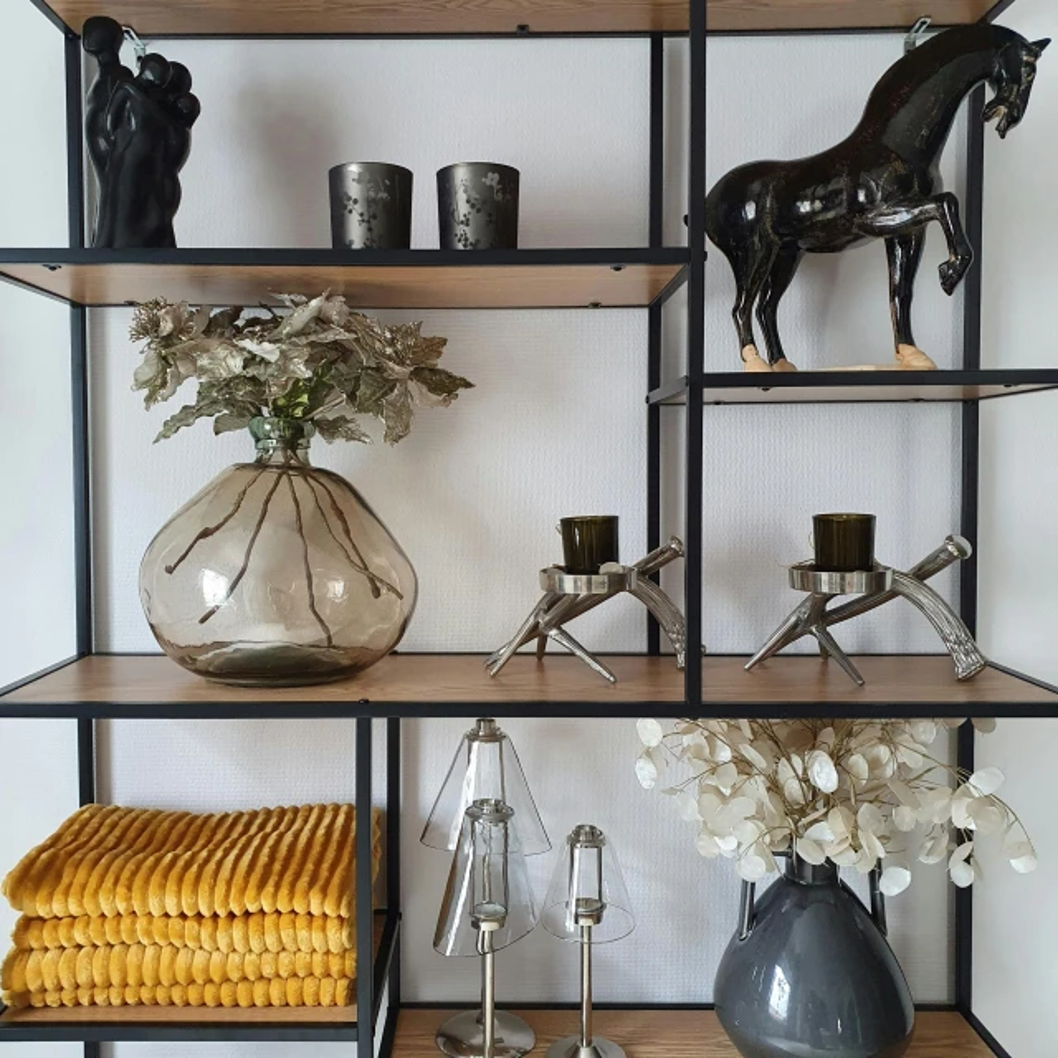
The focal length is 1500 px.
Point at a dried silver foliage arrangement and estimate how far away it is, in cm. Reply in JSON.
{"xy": [832, 795], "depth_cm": 152.5}
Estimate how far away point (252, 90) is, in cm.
166.7
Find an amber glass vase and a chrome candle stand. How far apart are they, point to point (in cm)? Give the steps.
Amber glass vase: pixel (278, 571), depth ≈ 147.3 cm
Chrome candle stand: pixel (873, 599), depth ≈ 156.9 cm
Gap across the image ≈ 60.8 cm
Depth gap = 156.9 − 147.3 = 9.6 cm
Distance = √(gap across the image² + depth gap²) = √(60.8² + 9.6²) = 61.6 cm
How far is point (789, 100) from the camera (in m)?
1.666
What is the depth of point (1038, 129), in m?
1.628
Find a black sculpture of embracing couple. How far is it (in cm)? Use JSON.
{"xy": [136, 139], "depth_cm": 147.2}
